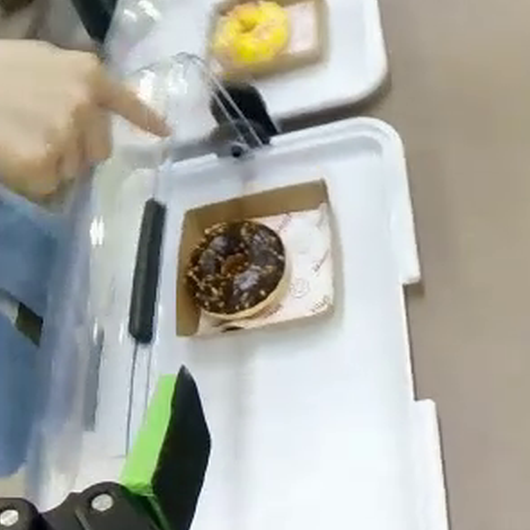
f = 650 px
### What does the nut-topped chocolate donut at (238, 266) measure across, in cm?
9.1 centimeters

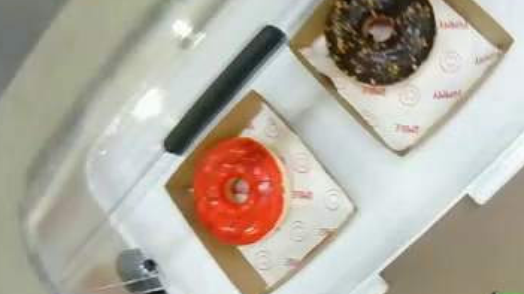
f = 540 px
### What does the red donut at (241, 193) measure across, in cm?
8.5 centimeters

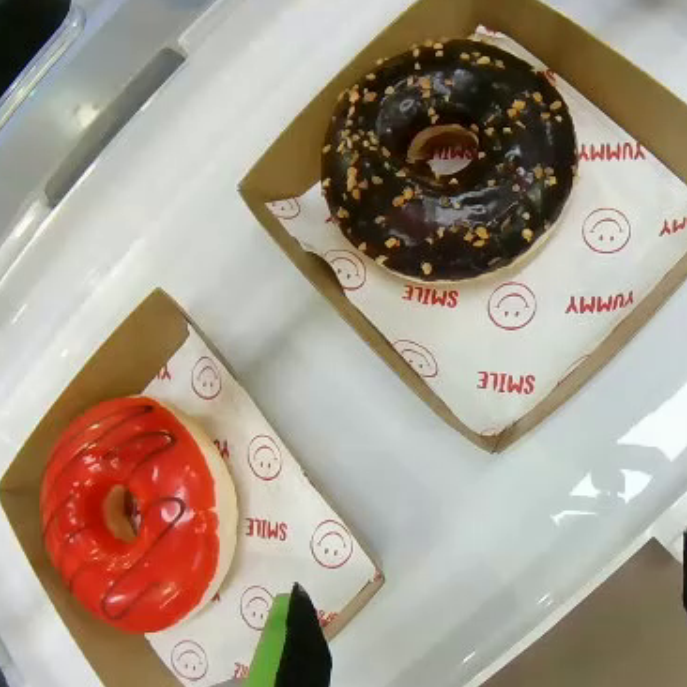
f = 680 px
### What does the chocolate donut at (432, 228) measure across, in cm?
9.1 centimeters

